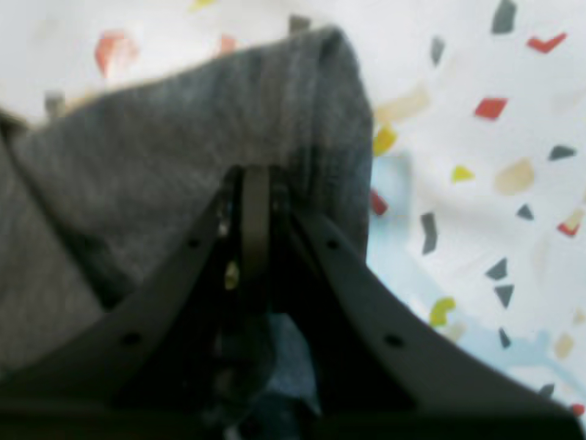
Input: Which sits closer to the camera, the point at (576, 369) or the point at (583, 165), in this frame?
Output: the point at (583, 165)
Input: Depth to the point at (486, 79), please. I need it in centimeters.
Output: 11.0 cm
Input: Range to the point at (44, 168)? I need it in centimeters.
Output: 9.9 cm
